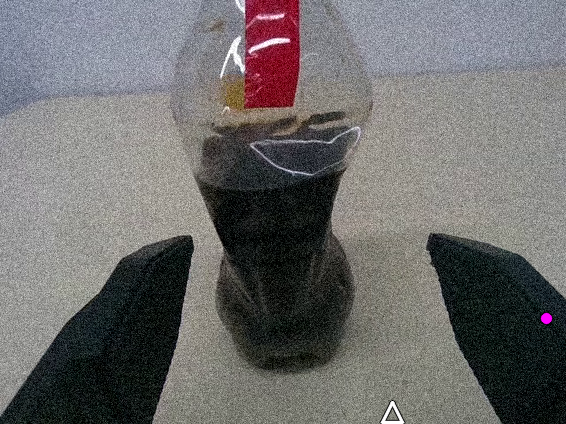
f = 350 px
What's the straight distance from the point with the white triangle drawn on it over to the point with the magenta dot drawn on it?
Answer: Around 8.2 centimeters.
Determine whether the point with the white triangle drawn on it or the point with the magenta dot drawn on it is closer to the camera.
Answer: The point with the magenta dot drawn on it.
